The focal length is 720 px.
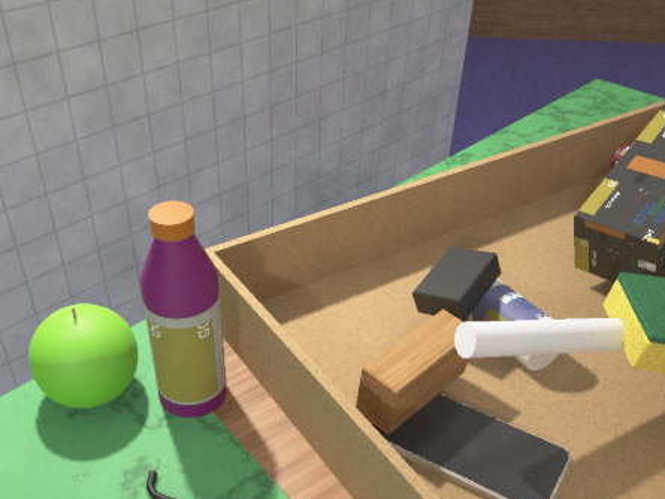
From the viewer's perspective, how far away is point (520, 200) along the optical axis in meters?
0.825

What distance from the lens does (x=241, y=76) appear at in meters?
0.954

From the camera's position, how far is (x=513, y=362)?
616 mm

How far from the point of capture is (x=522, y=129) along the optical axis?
1.005m

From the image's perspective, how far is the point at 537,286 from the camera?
708 mm

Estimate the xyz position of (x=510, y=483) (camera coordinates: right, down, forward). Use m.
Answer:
(0.125, 0.164, 0.500)

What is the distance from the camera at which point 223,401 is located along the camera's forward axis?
0.567 m

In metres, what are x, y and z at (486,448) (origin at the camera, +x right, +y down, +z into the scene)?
(0.113, 0.147, 0.525)

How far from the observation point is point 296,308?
2.183ft

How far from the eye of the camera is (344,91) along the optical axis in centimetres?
112.0

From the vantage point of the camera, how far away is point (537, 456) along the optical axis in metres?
0.522
